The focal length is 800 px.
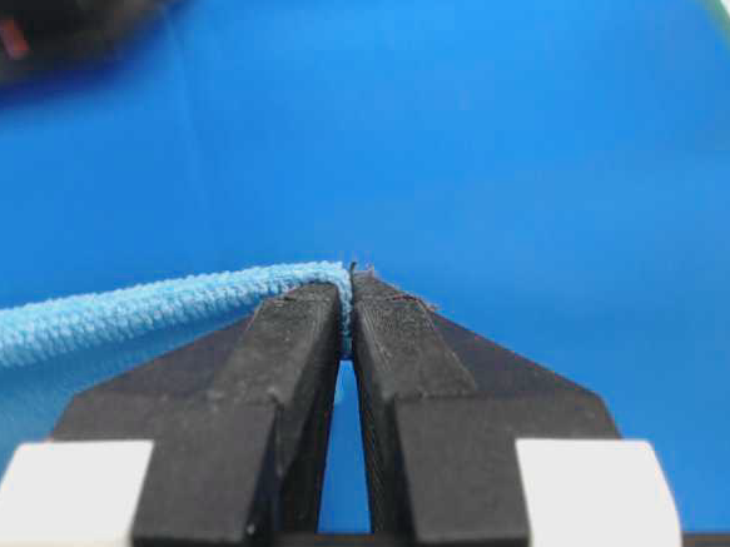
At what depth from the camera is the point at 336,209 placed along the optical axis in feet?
1.066

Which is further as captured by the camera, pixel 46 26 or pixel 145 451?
pixel 46 26

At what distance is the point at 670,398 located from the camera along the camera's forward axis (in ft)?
0.907

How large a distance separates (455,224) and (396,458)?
0.234m

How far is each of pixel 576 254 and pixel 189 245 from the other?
15.3cm

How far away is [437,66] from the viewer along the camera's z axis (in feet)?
1.177

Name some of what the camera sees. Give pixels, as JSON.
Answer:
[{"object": "nubby hem", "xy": [117, 316]}]

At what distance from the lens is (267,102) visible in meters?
0.356

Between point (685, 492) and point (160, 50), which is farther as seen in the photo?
point (160, 50)

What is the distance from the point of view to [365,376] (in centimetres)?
13.1

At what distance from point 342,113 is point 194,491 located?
0.290m

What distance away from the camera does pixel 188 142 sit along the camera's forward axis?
1.142ft

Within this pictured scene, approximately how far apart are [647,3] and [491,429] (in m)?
0.333

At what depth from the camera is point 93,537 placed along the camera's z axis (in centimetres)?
6.7

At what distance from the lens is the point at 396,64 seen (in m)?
0.362

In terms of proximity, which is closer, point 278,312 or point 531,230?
point 278,312

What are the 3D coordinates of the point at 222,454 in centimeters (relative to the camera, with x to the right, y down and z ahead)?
(-1.5, 1.8, 8.1)

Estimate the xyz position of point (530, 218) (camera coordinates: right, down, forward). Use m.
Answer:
(0.065, -0.022, 0.316)
